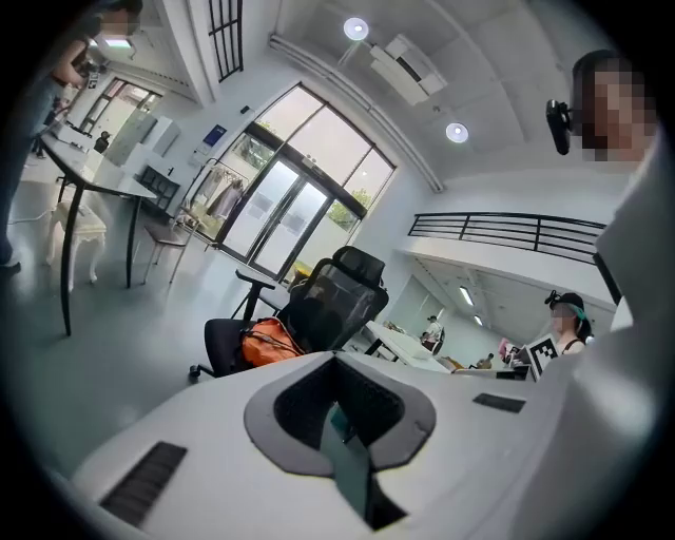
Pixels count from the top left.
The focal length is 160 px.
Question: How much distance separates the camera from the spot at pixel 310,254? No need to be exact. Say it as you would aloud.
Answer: three hundred forty-six centimetres

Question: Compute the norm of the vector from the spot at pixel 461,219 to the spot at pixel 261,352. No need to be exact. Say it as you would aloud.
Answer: three hundred ninety-six centimetres

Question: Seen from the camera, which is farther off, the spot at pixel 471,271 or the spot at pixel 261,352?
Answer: the spot at pixel 471,271

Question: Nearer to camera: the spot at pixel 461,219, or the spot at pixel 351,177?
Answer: the spot at pixel 461,219

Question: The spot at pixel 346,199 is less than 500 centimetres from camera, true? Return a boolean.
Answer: true

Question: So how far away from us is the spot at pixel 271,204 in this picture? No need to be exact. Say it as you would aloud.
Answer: two hundred ninety-two centimetres

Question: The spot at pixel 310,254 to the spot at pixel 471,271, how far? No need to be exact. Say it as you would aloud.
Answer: three hundred thirty-seven centimetres

